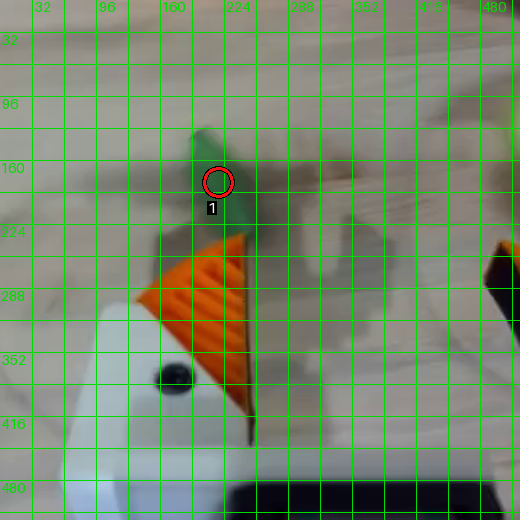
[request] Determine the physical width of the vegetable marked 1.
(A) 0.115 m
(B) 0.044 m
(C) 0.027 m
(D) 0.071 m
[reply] B
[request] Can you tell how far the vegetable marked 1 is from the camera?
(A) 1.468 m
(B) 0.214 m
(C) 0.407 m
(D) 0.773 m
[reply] C
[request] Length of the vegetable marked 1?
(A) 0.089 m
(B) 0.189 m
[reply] A
